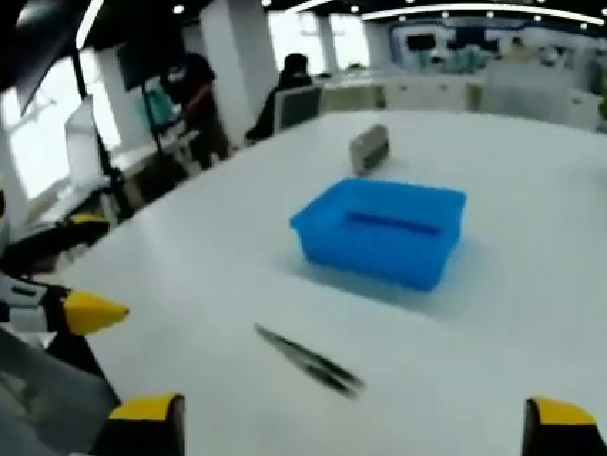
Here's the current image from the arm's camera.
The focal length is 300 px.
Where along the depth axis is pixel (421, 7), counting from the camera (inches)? ~170.0 in
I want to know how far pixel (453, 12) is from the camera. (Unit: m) ~4.126 m
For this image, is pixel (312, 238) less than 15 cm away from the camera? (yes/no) no
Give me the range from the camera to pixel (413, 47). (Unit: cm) ~420.2 cm
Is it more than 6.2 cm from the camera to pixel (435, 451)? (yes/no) yes
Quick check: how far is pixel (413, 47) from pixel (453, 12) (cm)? ~142.9 cm
